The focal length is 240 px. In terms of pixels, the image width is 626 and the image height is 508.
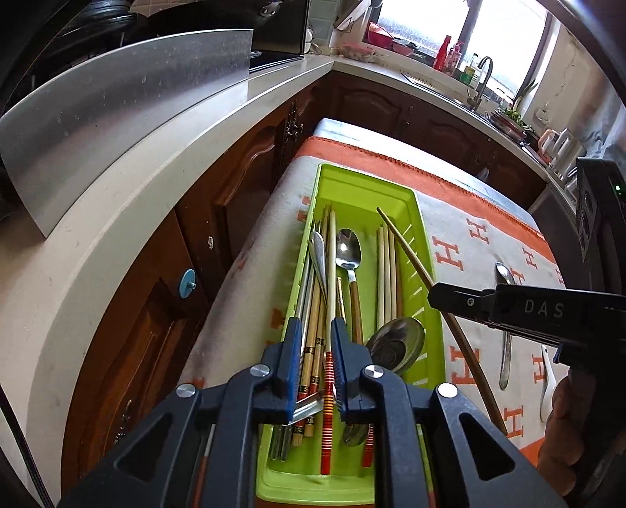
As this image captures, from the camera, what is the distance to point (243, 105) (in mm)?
206

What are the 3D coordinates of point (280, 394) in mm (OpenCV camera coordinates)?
(-10, 43, 71)

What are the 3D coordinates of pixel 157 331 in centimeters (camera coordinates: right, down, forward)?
(-17.1, 7.4, 22.0)

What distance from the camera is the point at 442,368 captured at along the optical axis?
14.0cm

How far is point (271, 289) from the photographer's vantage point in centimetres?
20.4

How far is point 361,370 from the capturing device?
0.261 feet

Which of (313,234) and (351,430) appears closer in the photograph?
(351,430)

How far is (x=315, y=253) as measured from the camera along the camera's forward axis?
22.4 centimetres

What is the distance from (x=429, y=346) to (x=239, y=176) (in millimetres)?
336

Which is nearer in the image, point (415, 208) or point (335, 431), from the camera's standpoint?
point (335, 431)

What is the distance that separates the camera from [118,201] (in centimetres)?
10.6

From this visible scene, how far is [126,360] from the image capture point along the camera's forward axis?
165 mm

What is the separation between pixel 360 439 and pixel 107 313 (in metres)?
0.202

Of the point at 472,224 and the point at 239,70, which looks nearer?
the point at 239,70

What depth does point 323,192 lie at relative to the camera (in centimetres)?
27.6

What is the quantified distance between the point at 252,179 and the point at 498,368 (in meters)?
0.463

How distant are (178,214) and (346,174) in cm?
18.5

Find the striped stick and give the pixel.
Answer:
(328, 375)
